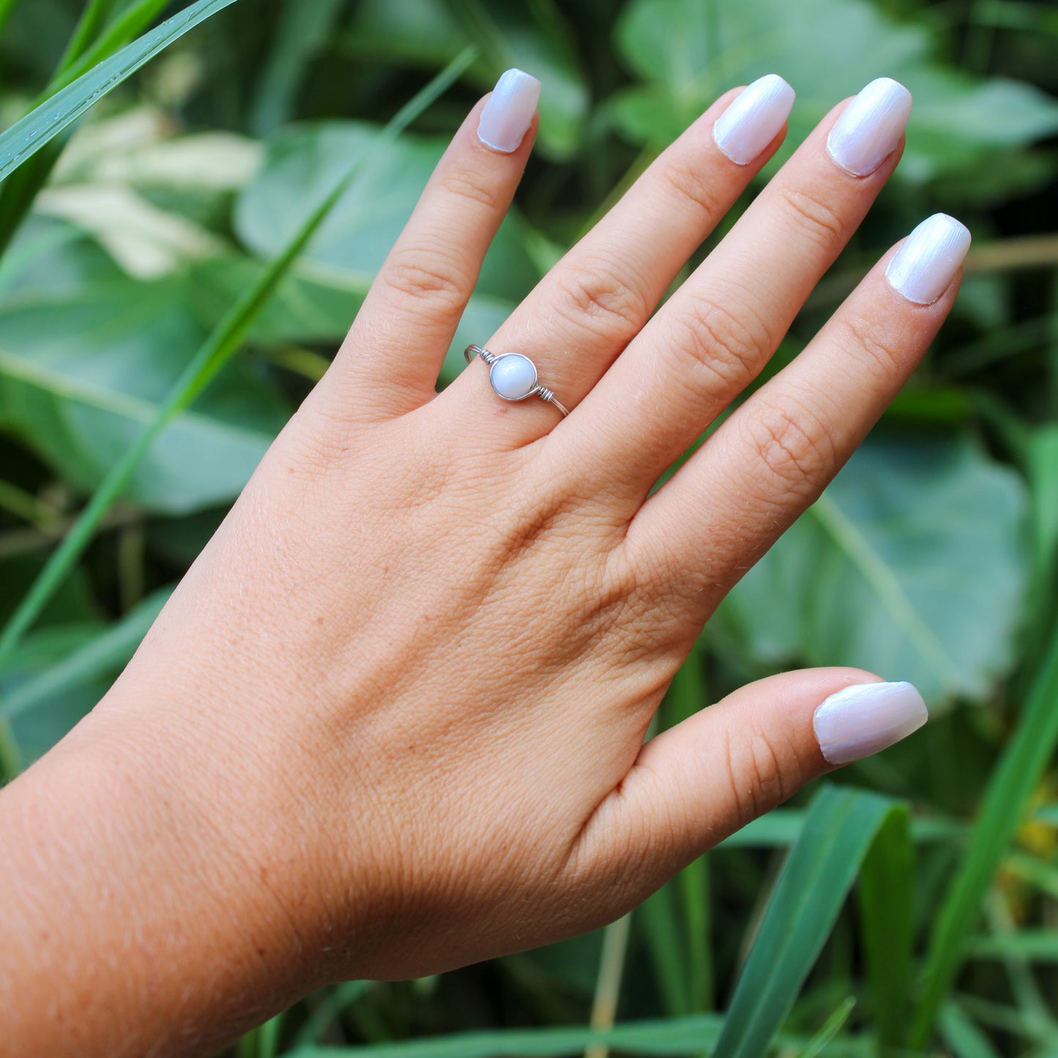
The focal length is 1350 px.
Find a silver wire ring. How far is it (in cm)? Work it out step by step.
Pixel: (513, 375)
Opposite edges: (466, 347), (568, 411)
Size in pixels = sqrt((568 - 466)**2 + (411 - 347)**2) = 120 px
True size ~ 1.9 cm
Depth = focal length * true size / size in pixels = 1350 * 1.9 / 120 = 21.4 cm
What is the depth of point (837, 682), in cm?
20.1
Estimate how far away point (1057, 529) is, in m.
0.293
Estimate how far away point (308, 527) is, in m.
0.209
